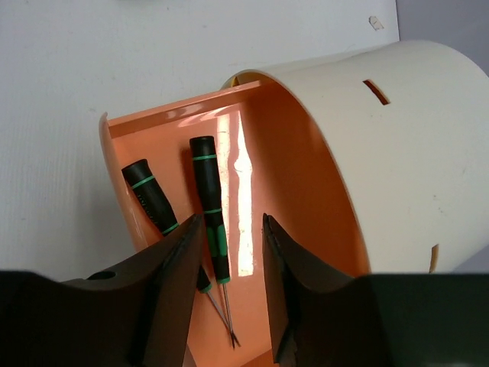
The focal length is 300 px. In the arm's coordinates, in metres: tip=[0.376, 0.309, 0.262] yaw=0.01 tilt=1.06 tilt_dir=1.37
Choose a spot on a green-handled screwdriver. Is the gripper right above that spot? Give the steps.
Green-handled screwdriver: at (202, 147)
Where the gripper would land: (206, 223)
Error right in the picture: about -0.005 m
Error up in the picture: about 0.050 m
Picture right, in the arm's axes = (cos(yaw), sin(yaw)) = (cos(0.01), sin(0.01)) = (1.000, 0.010)
Picture up, in the arm's axes = (-sin(yaw), cos(yaw)) = (-0.010, 1.000)
Move = error right * picture right + error up * picture up = -0.005 * (1.000, 0.010) + 0.050 * (-0.010, 1.000) = (-0.005, 0.050) m
Goal = tip + move = (0.376, 0.309) + (-0.005, 0.050) = (0.371, 0.359) m
Length of the move = sqrt((-0.005)^2 + 0.050^2) = 0.050 m
Lined up (within 0.02 m)? 0.050 >= 0.02, so no
